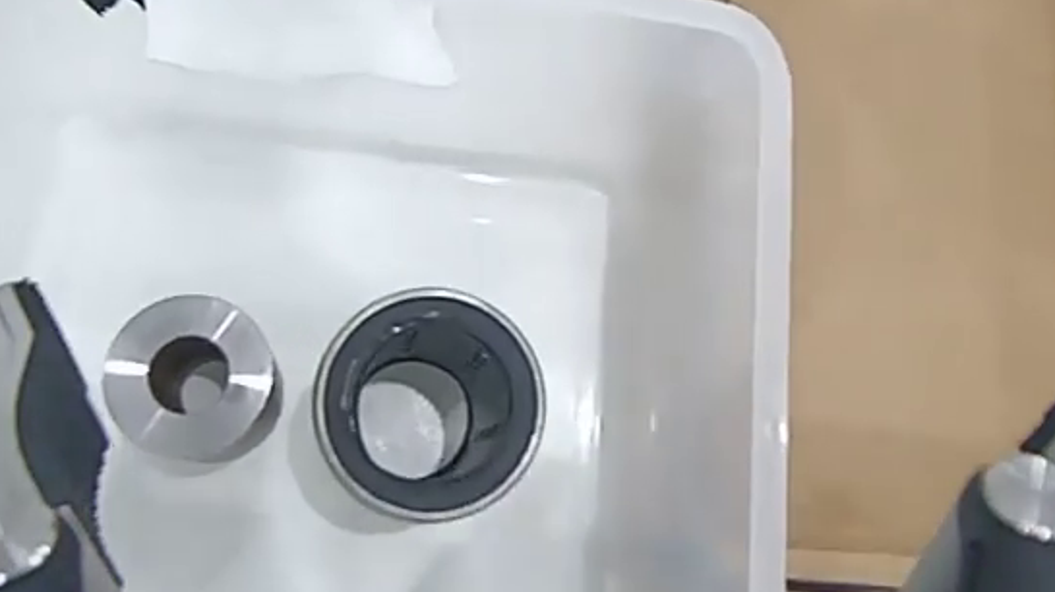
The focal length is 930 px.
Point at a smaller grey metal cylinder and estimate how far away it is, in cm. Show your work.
Location: (192, 385)
Endpoints: (153, 307), (228, 457)
Size in the image = √((228 − 153)² + (457 − 307)²) = 168 px
Actual size ≈ 4.0 cm
Distance = focal length × actual size ÷ size in the image = 930 × 4.0 ÷ 168 = 22.1 cm
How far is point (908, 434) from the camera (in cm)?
30.1
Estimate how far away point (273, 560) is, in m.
0.256
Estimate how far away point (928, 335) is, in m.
0.312
